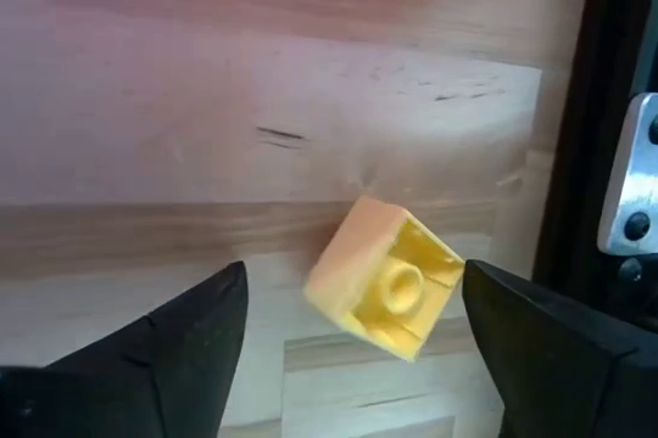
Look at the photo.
The real-world width of the small yellow plastic block is close to 1.4 inches.
From the viewpoint of this photo, the small yellow plastic block is 3.8 inches away.
